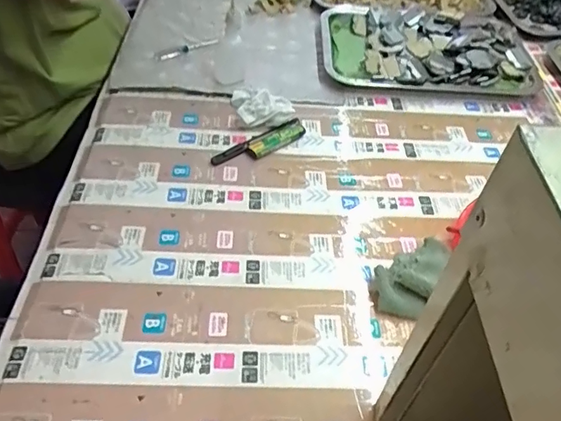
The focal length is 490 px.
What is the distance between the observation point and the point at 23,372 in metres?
0.40

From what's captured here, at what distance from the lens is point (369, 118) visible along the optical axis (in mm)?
655

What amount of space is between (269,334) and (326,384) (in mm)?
64

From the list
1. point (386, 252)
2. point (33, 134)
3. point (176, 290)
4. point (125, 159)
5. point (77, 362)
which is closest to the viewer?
point (77, 362)

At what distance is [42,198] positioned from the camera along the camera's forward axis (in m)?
0.98

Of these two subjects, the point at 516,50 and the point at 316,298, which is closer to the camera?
the point at 316,298

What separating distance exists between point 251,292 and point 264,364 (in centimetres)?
7.2

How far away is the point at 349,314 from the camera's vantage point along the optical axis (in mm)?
456

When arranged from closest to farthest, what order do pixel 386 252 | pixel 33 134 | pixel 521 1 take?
pixel 386 252, pixel 33 134, pixel 521 1

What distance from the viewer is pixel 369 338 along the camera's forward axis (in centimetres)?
43.9

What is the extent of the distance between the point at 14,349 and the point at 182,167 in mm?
248

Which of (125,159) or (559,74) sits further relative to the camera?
(559,74)

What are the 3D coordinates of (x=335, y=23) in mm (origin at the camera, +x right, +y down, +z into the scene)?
(88, -298, 786)

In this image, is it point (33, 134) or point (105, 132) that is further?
point (33, 134)

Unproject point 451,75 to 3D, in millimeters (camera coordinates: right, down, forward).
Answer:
(237, -187, 686)

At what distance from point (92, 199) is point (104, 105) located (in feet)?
0.55

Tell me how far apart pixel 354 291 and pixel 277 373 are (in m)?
0.11

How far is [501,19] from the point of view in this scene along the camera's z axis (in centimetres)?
81.4

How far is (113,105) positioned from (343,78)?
307 millimetres

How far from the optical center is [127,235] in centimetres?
49.3

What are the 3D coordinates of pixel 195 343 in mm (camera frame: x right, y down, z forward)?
(-73, 115, 426)

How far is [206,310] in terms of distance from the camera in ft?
1.47

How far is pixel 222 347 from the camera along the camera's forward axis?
42.6 centimetres
